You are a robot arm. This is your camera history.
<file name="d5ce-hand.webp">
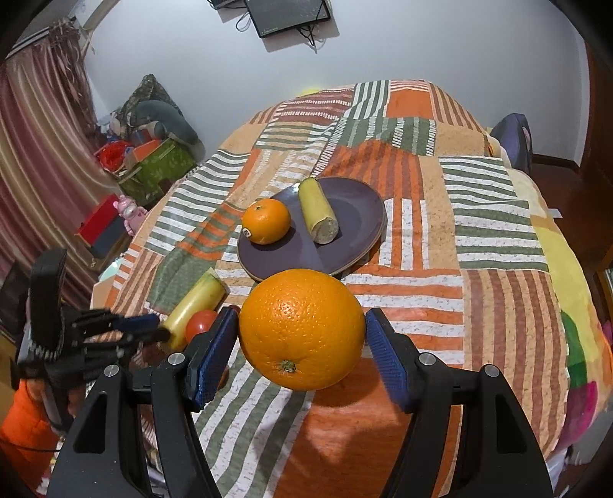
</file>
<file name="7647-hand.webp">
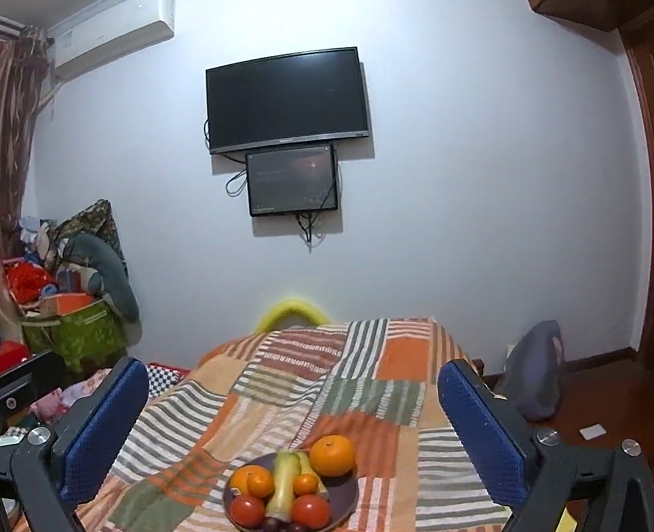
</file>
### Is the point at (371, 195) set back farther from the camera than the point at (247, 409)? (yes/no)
Yes.

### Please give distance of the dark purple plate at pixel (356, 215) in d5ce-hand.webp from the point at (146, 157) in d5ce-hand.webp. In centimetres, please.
149.3 cm.

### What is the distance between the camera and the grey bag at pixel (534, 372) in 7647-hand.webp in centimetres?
131.3 cm.

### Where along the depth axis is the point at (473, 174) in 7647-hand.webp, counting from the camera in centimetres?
147.9 cm.

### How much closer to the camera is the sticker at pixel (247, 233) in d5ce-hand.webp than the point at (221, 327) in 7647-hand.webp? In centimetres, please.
139.7 cm.

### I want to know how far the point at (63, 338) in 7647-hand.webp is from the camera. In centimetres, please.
125.7 cm.

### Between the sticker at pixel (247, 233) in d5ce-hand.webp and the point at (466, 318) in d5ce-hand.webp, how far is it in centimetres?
26.0 cm.

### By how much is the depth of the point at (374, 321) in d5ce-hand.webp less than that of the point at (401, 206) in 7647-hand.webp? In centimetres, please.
142.7 cm.

